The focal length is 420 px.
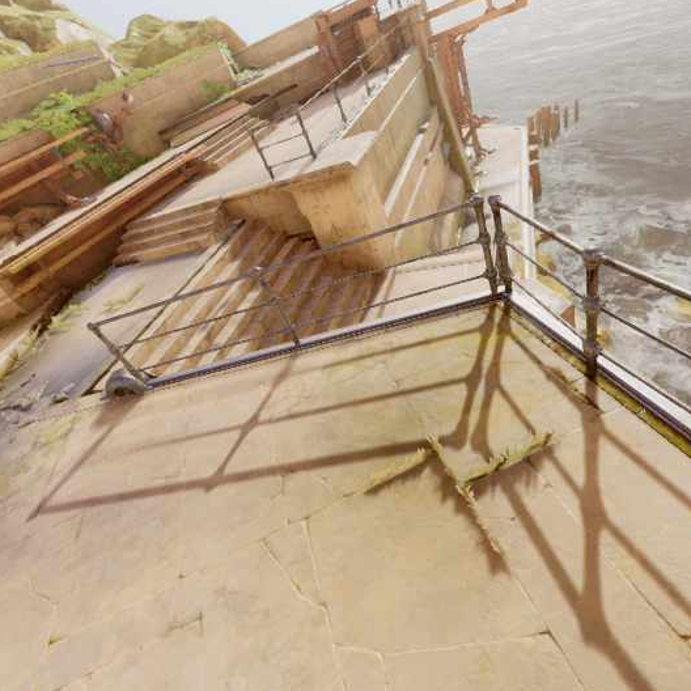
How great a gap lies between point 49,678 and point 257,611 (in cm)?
151

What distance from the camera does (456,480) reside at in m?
2.75

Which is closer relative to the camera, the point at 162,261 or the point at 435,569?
the point at 435,569

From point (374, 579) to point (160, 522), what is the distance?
1.89 metres

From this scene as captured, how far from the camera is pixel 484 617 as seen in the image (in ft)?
7.24

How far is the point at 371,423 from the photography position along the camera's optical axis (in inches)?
134

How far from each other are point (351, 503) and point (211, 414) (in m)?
1.92

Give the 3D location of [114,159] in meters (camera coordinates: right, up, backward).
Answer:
(-6.89, 5.57, -12.02)

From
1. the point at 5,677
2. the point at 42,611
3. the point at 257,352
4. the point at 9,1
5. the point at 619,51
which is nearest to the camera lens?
the point at 5,677

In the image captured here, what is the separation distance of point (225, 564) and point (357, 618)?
3.41 ft

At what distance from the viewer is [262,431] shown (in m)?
3.77

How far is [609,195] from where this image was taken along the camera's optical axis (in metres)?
18.3

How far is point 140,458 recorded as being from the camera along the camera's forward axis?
4084mm

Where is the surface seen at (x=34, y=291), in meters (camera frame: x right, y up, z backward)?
(-6.50, 1.15, -8.49)

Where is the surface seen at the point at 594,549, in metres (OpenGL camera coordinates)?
(1.29, -1.05, -2.26)

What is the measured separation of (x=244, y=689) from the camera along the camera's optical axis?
2.34 metres

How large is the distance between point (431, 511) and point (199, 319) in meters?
5.23

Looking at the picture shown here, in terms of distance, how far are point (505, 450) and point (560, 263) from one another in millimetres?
15582

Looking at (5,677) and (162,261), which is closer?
(5,677)

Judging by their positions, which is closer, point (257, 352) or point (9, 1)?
point (257, 352)

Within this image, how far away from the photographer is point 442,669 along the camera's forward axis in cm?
211

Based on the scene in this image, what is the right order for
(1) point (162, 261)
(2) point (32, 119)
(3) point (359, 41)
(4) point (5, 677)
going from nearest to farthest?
(4) point (5, 677) → (1) point (162, 261) → (2) point (32, 119) → (3) point (359, 41)

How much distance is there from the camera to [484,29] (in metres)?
62.2
